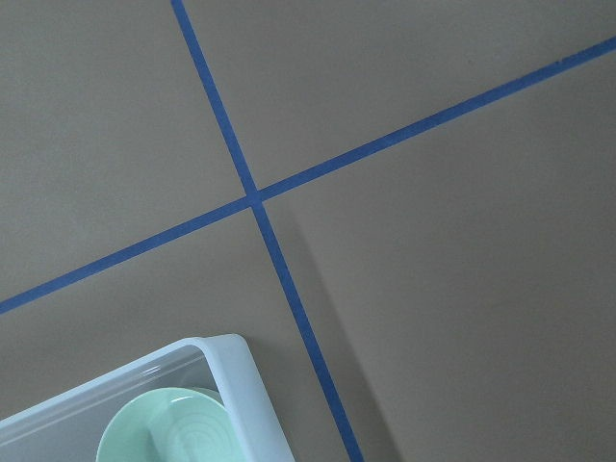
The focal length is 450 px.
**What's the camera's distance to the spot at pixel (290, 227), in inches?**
14.5in

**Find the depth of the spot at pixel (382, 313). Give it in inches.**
13.9in

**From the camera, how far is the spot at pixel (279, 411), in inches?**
14.1in

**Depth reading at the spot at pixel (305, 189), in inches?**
14.6in

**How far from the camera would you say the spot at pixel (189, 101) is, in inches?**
15.4in

